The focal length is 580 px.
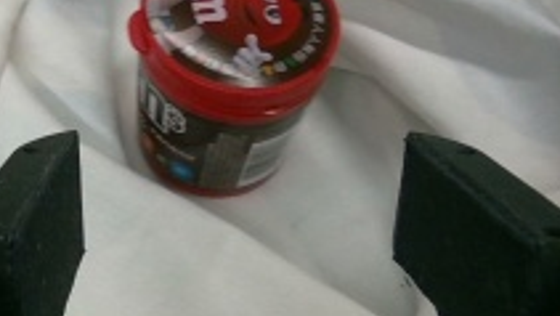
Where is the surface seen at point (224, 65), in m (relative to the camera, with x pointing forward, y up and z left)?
(0.167, 0.027, 0.017)

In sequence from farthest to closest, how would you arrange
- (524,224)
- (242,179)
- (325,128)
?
(325,128) > (242,179) > (524,224)

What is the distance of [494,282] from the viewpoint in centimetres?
8.2

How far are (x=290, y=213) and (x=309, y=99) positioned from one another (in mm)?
61

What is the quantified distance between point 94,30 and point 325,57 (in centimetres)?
10.8

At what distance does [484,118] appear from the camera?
0.706 ft

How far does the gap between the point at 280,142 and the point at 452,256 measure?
4.51 inches

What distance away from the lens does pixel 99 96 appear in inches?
8.30

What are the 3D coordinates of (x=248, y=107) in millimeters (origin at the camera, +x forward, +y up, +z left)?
(171, 15, 10)

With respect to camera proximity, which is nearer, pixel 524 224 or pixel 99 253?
pixel 524 224

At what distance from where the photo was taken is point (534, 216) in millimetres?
80

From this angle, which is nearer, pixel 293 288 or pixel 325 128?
pixel 293 288

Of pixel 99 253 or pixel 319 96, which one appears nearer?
pixel 99 253

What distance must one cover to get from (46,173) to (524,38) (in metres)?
0.18

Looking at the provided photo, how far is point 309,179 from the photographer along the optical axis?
24.2 cm

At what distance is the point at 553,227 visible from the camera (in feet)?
0.25

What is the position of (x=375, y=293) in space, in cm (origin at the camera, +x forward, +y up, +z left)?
(22.4, -5.0, -3.4)

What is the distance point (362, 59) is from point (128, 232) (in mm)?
117

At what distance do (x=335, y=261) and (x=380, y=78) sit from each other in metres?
0.07

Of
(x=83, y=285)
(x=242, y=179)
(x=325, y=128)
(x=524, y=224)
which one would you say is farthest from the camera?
(x=325, y=128)

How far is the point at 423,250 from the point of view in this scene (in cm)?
10.0

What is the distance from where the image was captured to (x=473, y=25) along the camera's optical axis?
21.5 centimetres

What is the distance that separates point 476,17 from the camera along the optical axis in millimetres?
213
